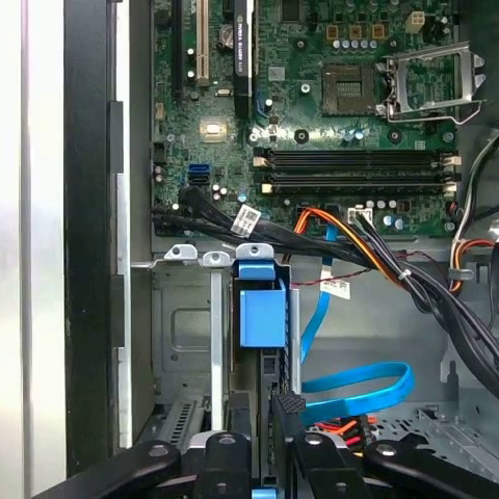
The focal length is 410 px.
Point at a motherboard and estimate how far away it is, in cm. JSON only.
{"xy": [272, 88], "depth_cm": 33.3}
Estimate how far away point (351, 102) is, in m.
0.330
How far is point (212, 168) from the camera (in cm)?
33.2
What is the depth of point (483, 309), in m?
0.281
